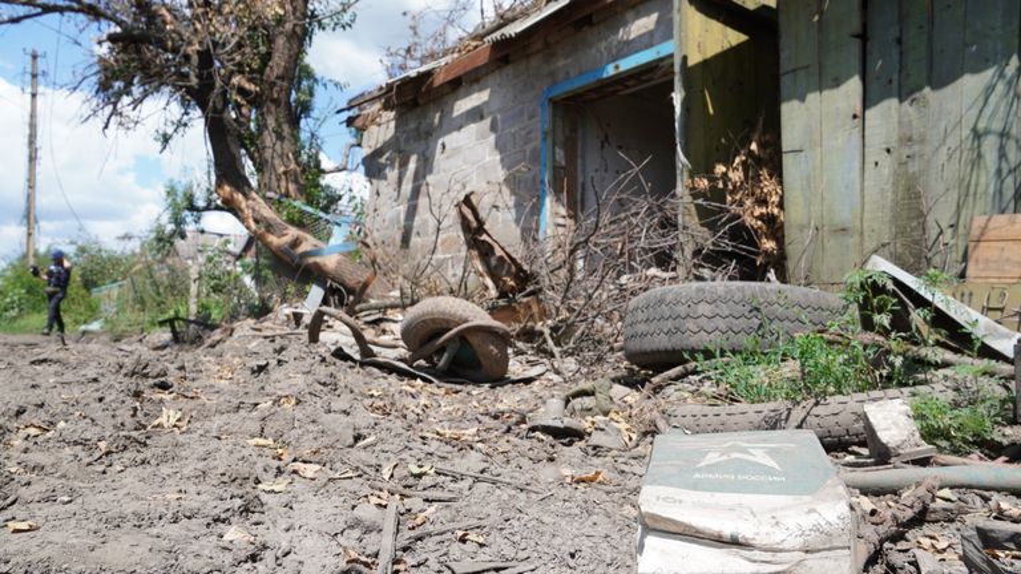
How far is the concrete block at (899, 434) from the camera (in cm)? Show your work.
Endpoints: (868, 447), (935, 447)
Real size ≈ 25.7 cm
Apparent size = 935 - 868 = 67 px
Focal length ≈ 690 px
Distance from the camera = focal length · real size / apparent size = 690 · 25.7 / 67 = 264.7 cm
